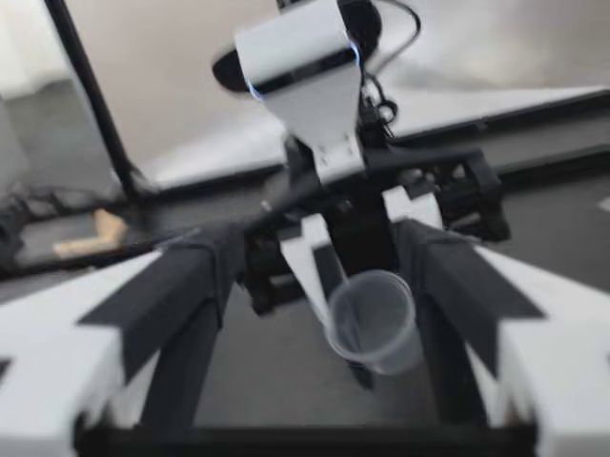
What's the depth to the cup @ column 372, row 319? Give it in cm. 26.6 centimetres
Out of the surface at column 324, row 410 and the surface at column 179, row 223, which one is the farther away? The surface at column 179, row 223
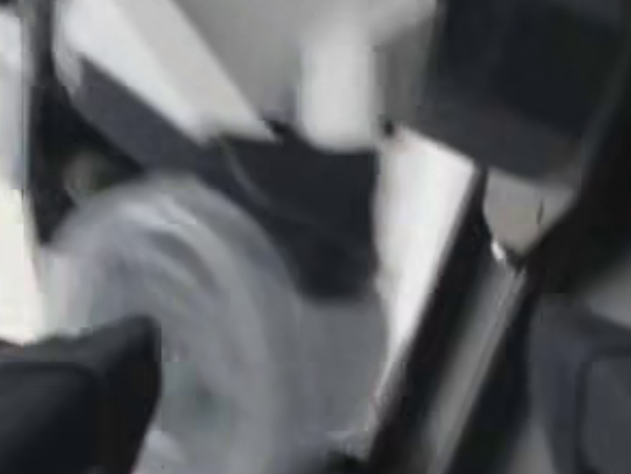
What's the depth to the surface at column 399, row 391? Give it in cm. 86.6 centimetres
Out of the surface at column 421, row 276 and the surface at column 489, row 89, which one is the farther away? The surface at column 421, row 276
